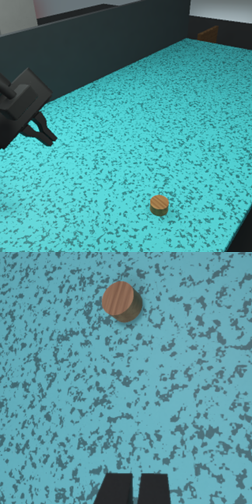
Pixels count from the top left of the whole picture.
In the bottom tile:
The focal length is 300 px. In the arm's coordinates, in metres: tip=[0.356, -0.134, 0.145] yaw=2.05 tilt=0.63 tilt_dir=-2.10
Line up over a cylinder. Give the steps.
Cylinder: at (121, 302)
Going straight down, the gripper lands at: (230, 464)
Gap right in the picture ≈ -0.106 m
Gap up in the picture ≈ 0.168 m
Picture right, in the arm's axes = (cos(yaw), sin(yaw)) = (cos(2.05), sin(2.05)) = (-0.461, 0.887)
Picture up, in the arm's axes = (-sin(yaw), cos(yaw)) = (-0.887, -0.461)
Move = gap right × picture right + gap up × picture up = -0.106 × (-0.461, 0.887) + 0.168 × (-0.887, -0.461) = (-0.100, -0.171) m
Target = tip + move = (0.356, -0.134) + (-0.100, -0.171) = (0.256, -0.305) m
Distance to move = √((-0.100)² + (-0.171)²) = 0.198 m
Lined up before moving (within 0.02 m)? 0.198 ≥ 0.02, so no
